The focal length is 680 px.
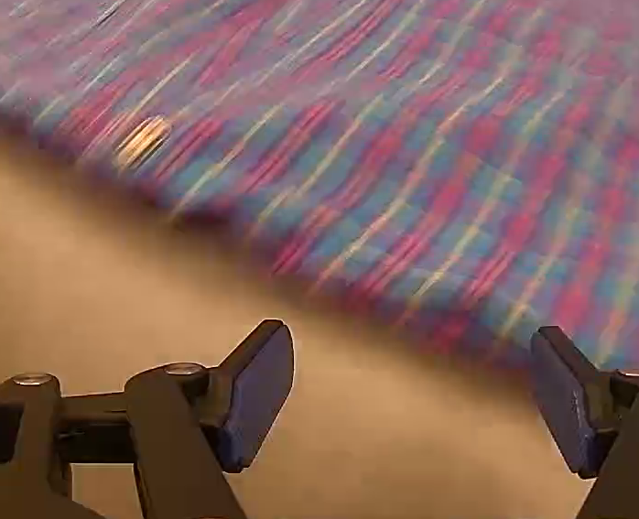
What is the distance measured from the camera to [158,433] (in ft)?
0.26

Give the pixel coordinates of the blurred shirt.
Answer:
[384,113]

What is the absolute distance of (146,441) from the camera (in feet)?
0.26

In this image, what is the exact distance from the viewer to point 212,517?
0.213 ft

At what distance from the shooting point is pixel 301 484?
17.3 cm

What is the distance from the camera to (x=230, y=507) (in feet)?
0.22
